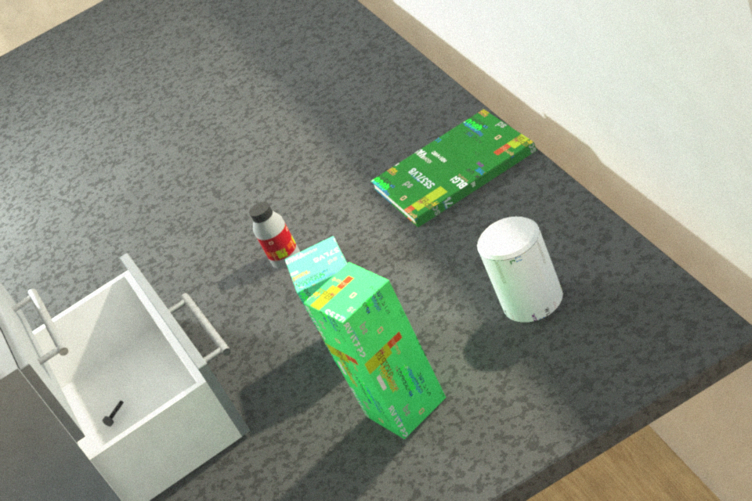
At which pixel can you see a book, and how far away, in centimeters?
(453, 167), 170.7 centimeters

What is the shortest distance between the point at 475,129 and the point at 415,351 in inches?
20.49

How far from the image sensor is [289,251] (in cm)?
168.9

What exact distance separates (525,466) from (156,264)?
77.0 cm

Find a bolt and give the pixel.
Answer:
(109,419)

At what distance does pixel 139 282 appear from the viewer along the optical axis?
61.75 inches

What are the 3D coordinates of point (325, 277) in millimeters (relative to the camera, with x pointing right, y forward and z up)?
(-59, 1419, -32)

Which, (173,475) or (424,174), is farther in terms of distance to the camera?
(424,174)

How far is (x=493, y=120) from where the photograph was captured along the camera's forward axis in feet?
5.76

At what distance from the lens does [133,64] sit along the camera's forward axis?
2.41 m

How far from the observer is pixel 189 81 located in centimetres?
225.8

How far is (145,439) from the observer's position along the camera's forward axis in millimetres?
1396

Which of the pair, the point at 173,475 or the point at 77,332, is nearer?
the point at 173,475

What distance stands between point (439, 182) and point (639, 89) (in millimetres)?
375

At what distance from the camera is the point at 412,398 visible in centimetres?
135.4

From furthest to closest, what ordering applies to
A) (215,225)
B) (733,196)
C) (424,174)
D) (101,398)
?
(215,225)
(424,174)
(101,398)
(733,196)

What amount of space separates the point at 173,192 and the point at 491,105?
54.6cm

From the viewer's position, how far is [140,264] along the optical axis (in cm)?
184.5

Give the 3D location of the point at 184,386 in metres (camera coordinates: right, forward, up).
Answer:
(-0.248, 1.569, -0.176)
